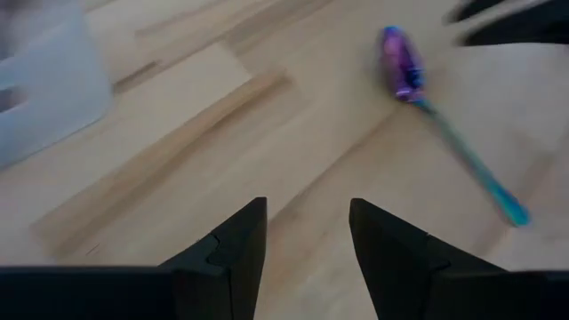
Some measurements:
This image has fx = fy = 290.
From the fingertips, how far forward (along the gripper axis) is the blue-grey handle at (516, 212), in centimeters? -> 12.7 cm
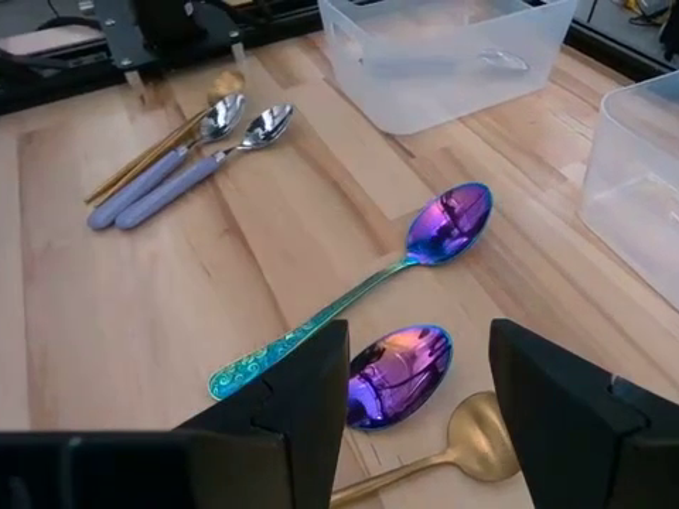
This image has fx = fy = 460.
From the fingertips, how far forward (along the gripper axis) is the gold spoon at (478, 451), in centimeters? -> 6.5 cm
